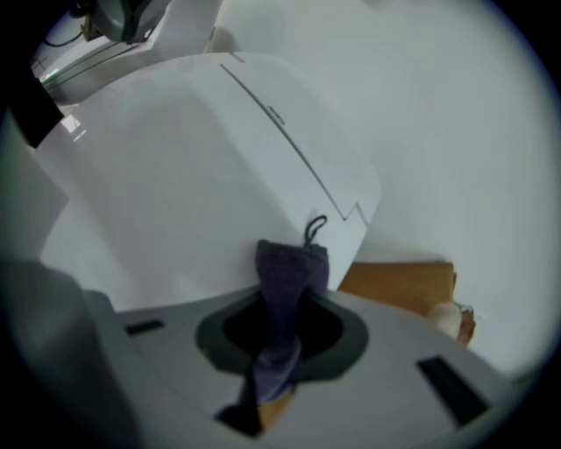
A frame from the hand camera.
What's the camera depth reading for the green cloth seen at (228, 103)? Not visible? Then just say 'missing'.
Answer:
missing
Do you see a dark cloth anywhere? Reply YES or NO.
Answer:
YES.
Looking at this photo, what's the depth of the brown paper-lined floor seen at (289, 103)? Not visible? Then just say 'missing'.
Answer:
missing
Roughly how far is the point at (348, 180) from the point at (160, 215) in the actual scene?
Answer:
0.233 metres.
